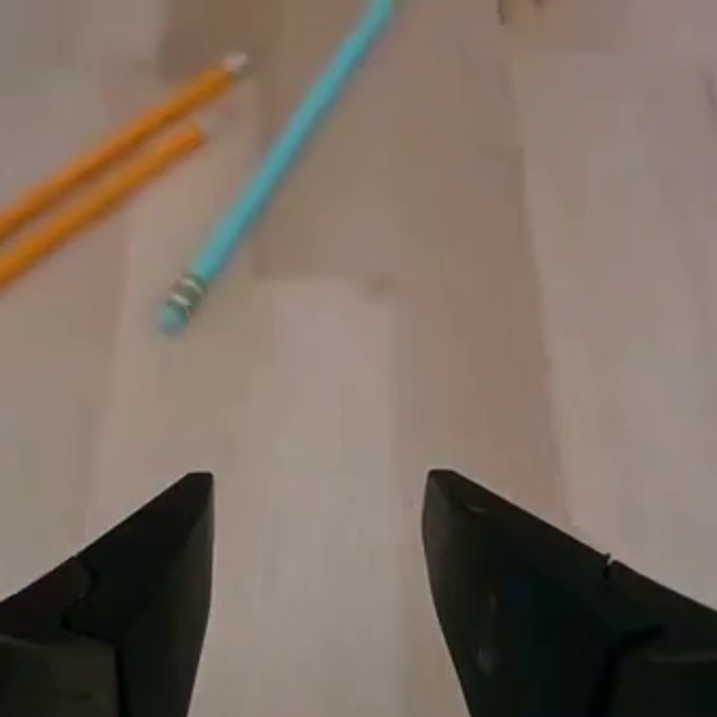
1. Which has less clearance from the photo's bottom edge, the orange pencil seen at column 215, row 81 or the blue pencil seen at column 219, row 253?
the blue pencil
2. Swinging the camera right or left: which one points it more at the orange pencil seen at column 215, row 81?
left
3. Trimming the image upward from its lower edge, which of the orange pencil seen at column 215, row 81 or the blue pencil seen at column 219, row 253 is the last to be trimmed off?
the orange pencil
